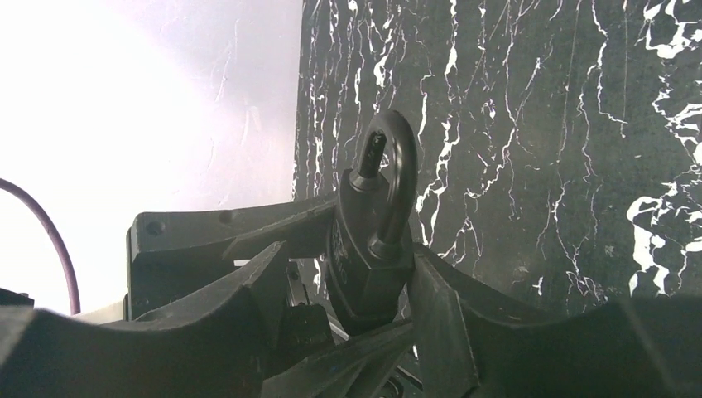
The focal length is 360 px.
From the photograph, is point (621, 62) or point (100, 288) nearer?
point (621, 62)

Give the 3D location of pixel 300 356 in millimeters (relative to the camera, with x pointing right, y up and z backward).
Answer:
(-26, -79, -184)

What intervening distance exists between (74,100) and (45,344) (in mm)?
683

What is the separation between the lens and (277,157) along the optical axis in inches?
29.49

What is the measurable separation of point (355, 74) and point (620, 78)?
351mm

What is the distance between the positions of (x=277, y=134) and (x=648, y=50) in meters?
0.615

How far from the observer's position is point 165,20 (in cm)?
61.4

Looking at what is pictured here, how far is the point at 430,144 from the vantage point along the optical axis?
0.413 metres

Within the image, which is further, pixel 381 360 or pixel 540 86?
pixel 540 86

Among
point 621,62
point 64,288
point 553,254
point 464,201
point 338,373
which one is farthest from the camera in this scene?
point 64,288

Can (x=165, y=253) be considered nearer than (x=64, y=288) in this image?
Yes

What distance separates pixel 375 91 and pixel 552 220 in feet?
0.965

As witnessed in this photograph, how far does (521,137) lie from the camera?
0.321 metres

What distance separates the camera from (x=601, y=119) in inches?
10.55

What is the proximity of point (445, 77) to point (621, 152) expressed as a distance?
19.3cm

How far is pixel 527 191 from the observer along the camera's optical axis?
31.6 centimetres

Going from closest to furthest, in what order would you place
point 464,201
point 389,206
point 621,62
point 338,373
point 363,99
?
point 389,206 → point 338,373 → point 621,62 → point 464,201 → point 363,99

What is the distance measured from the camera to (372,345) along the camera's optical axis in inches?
5.66

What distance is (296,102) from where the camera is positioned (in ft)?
2.312

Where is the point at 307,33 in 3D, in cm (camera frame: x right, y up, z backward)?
(-8.2, 31.4, -66.6)

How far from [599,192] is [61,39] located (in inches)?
28.67

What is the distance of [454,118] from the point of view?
385mm

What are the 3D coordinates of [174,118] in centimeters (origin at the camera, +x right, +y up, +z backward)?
(-31.7, 14.9, -63.8)
